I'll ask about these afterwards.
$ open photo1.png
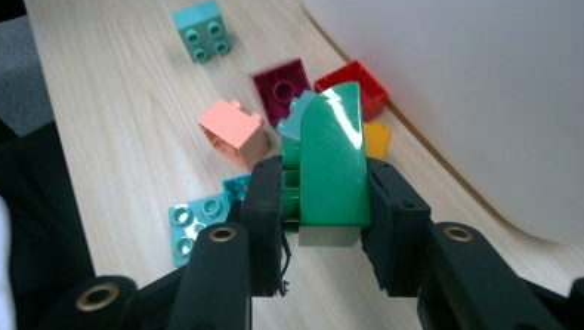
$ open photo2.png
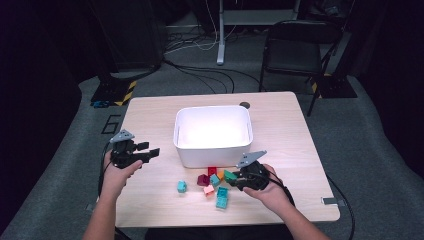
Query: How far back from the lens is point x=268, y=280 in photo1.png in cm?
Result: 7.7 centimetres.
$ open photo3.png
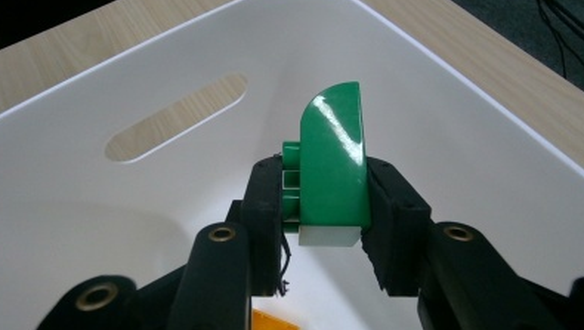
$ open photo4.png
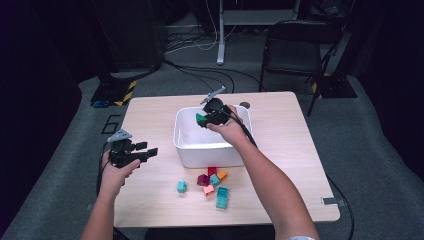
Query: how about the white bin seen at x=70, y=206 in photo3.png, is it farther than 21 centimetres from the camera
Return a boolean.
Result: False
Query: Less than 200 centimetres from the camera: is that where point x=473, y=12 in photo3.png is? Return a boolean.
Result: True
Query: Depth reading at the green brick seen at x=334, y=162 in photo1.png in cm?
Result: 9.4 centimetres.
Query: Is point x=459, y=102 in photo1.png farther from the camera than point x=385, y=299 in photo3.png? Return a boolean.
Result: False
